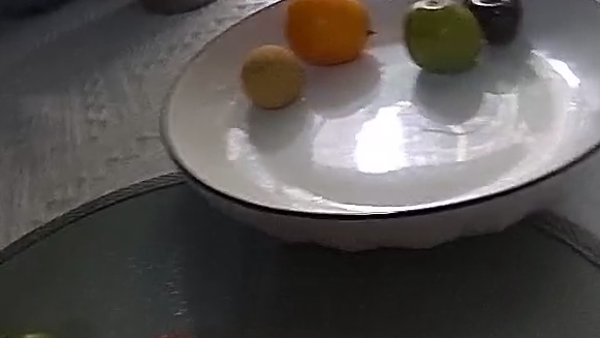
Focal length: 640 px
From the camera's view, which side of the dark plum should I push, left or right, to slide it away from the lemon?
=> Left
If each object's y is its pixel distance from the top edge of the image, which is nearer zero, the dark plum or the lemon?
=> The dark plum
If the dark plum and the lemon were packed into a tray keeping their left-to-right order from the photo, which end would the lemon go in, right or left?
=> Left
